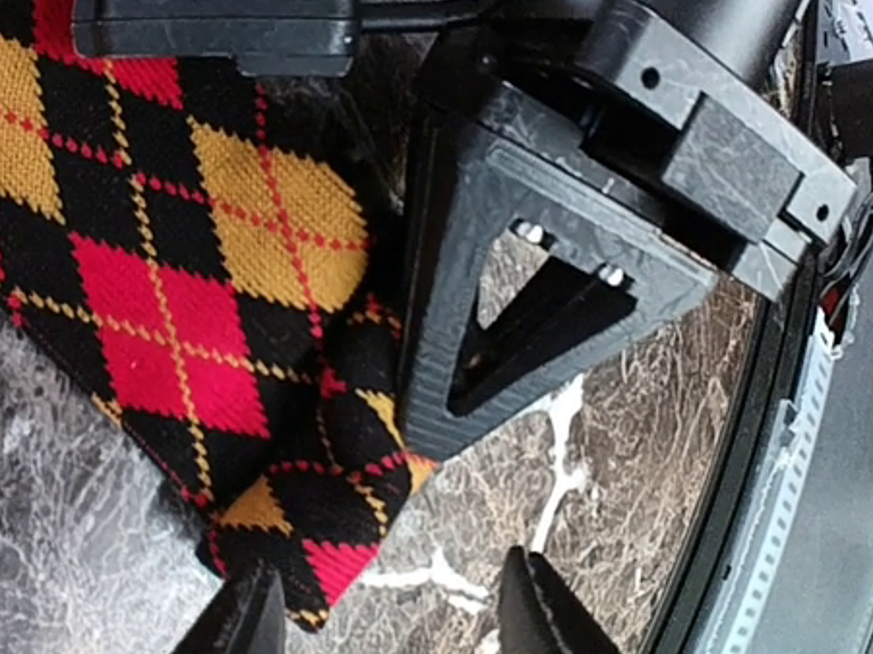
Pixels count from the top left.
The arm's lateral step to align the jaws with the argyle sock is 0.05 m left.
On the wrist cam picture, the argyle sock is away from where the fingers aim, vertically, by 0.03 m up.
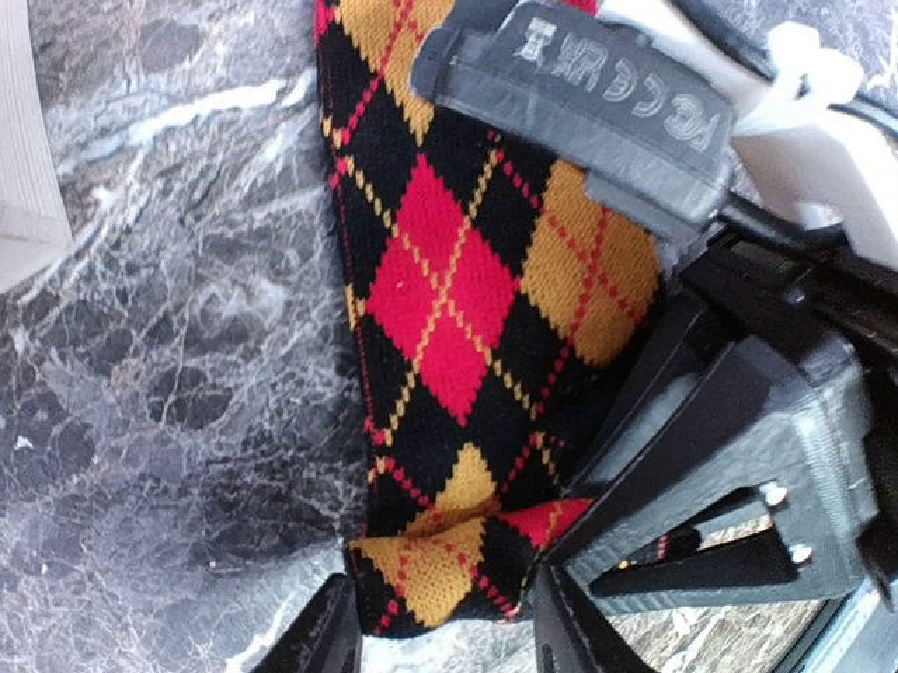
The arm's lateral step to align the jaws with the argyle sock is 0.01 m right.
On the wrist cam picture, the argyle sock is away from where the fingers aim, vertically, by 0.05 m up.
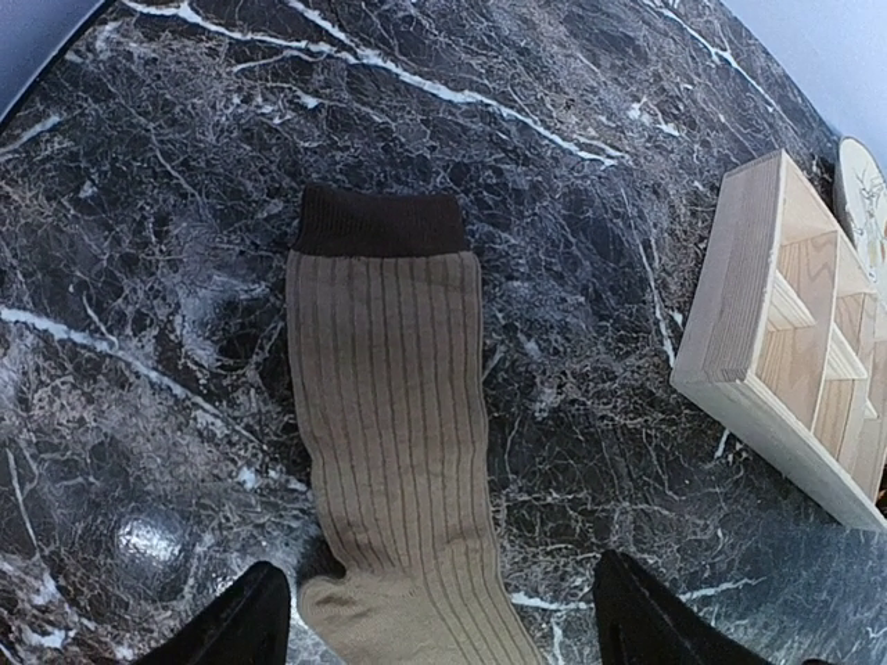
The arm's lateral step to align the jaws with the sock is 0.02 m left.
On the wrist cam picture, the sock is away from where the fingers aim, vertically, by 0.03 m up.
